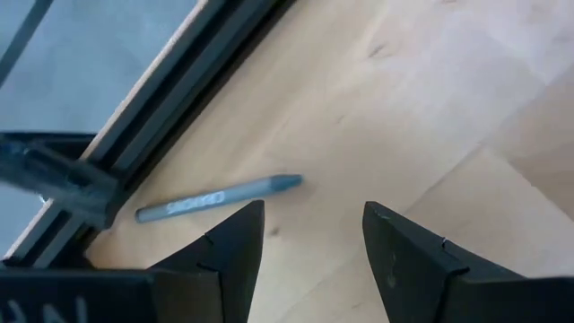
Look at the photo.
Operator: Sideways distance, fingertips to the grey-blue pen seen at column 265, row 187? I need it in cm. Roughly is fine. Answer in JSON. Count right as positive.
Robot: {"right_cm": -2}
